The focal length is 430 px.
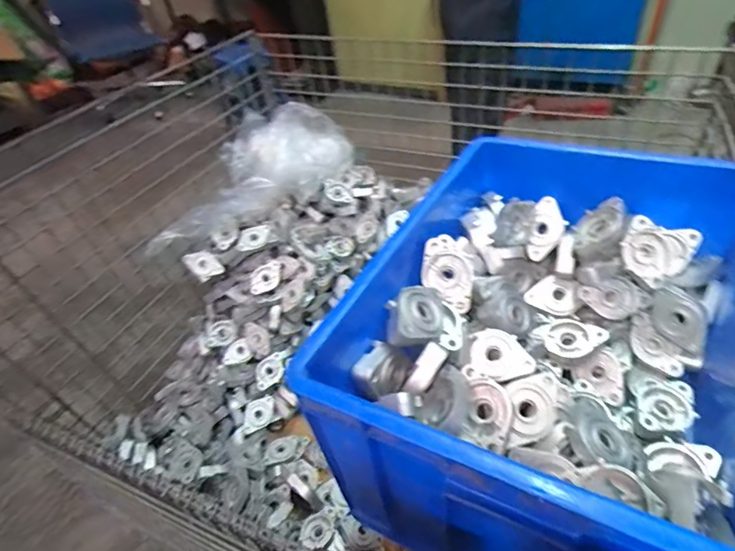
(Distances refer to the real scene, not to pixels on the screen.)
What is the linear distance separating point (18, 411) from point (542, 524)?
995 mm

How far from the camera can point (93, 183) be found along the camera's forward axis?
3.191 ft

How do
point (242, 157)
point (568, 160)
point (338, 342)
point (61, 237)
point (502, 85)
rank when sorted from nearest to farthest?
point (338, 342) → point (568, 160) → point (61, 237) → point (502, 85) → point (242, 157)

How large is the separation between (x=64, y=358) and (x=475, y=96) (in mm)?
1135

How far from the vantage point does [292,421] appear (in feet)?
3.981

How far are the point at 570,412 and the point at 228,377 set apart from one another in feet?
3.026

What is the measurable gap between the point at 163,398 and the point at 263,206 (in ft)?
1.855

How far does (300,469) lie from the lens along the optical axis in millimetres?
1063

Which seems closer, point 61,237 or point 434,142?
point 61,237

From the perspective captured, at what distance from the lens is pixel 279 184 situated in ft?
3.969

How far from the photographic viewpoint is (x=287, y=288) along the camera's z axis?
1194 mm

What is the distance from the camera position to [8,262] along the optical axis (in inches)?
33.42

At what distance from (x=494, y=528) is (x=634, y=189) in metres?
0.540

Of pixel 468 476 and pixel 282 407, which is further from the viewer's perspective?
pixel 282 407

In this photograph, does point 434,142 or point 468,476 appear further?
point 434,142

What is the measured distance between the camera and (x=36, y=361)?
924 millimetres

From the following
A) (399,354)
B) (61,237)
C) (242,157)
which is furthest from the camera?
(242,157)

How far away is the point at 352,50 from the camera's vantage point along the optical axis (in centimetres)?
132.2

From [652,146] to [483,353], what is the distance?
0.791 meters

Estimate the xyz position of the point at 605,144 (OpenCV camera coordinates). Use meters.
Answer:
(0.599, -0.330, 1.039)

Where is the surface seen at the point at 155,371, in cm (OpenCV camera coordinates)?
(-55.5, 25.4, 120.7)

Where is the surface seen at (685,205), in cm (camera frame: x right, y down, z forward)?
(47.7, -10.5, 60.9)

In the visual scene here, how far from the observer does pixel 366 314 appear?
18.76 inches
